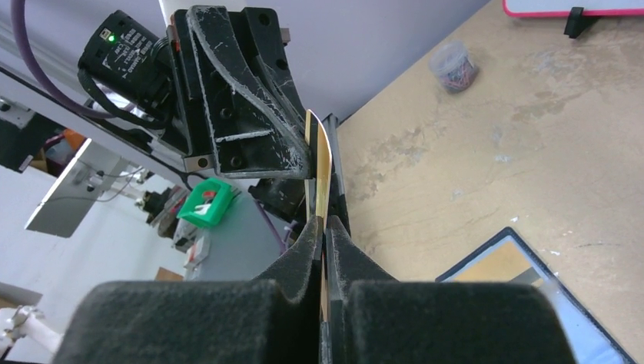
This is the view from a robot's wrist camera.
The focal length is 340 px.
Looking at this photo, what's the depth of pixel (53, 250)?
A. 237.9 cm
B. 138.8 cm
A.
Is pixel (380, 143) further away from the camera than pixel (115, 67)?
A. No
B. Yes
B.
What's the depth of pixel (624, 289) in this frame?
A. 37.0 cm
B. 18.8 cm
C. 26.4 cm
C.
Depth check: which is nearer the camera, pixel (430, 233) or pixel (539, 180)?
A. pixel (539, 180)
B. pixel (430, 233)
A.
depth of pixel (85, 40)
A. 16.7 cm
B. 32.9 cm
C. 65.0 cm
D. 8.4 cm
C.
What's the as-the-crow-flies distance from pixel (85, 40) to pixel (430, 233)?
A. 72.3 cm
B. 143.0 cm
A.
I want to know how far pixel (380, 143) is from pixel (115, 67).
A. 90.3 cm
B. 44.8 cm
B.
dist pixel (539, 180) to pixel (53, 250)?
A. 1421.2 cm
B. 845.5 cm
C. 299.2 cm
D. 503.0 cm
C.
